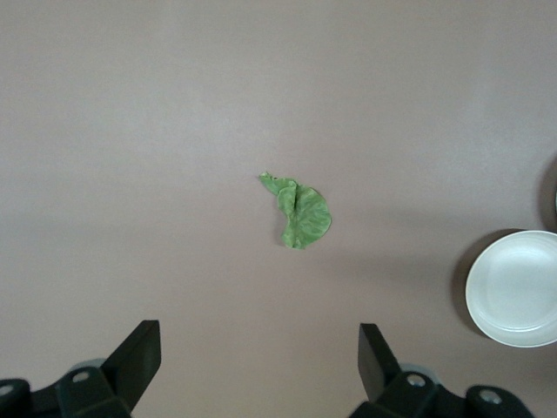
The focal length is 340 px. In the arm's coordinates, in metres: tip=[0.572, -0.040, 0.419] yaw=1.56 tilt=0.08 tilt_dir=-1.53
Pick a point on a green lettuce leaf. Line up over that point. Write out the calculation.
Green lettuce leaf: pixel (302, 205)
Spot straight below the gripper: (294, 226)
Offset right in the picture ≈ 0.014 m
Offset up in the picture ≈ 0.037 m
Picture right, in the arm's axes = (cos(yaw), sin(yaw)) = (cos(1.56), sin(1.56)) = (0.011, 1.000)
Picture up, in the arm's axes = (-sin(yaw), cos(yaw)) = (-1.000, 0.011)
Move = offset right × picture right + offset up × picture up = 0.014 × (0.011, 1.000) + 0.037 × (-1.000, 0.011) = (-0.037, 0.014) m
Goal = tip + move = (0.572, -0.040) + (-0.037, 0.014) = (0.535, -0.026) m
Length of the move = √((-0.037)² + 0.014²) = 0.040 m
Lined up to begin with (within 0.02 m)? 0.040 ≥ 0.02, so no
